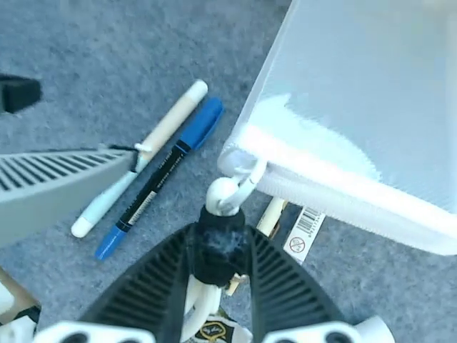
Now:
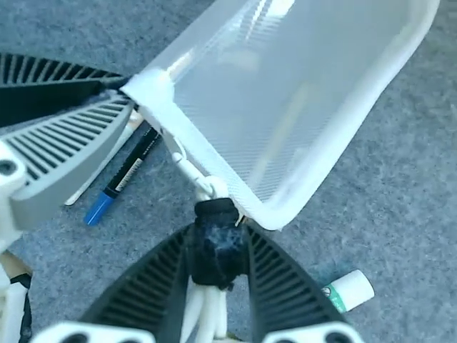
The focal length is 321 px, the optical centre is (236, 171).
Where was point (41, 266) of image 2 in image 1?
[50, 300]
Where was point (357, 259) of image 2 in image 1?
[376, 303]
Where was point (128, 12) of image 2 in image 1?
[145, 39]
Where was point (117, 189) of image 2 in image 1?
[130, 222]
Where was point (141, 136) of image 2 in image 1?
[155, 168]
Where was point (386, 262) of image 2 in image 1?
[406, 308]
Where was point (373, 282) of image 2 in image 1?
[393, 328]
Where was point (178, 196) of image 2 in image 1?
hidden
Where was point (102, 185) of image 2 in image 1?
[115, 217]
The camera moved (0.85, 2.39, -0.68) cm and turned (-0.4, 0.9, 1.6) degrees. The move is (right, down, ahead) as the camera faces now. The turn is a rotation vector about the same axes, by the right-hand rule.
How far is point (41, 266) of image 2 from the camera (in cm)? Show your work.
Same point in image 1: (50, 300)
Lens distortion: small
Corrected for the turn = (50, 300) rotated by (0.4, -0.9, -1.6) degrees = (47, 304)
Parallax in y = 304 − 266 = 38 px
Pixels from centre = 304 − 171 = 133 px
Depth = (focal length × move down − pixels from centre × move ahead) ÷ parallax = (321 × 2.39 − 133 × (-0.68)) ÷ 38 = (767.19 − (-90.44)) ÷ 38 = 857.63 ÷ 38 = 22.6 cm
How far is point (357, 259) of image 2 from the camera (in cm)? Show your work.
Same point in image 1: (376, 303)
Lens distortion: small
Corrected for the turn = (376, 303) rotated by (0.4, -0.9, -1.6) degrees = (373, 296)
Parallax in y = 296 − 259 = 37 px
Pixels from centre = 296 − 171 = 125 px
Depth = (focal length × move down − pixels from centre × move ahead) ÷ parallax = (321 × 2.39 − 125 × (-0.68)) ÷ 37 = (767.19 − (-85)) ÷ 37 = 852.19 ÷ 37 = 23.0 cm
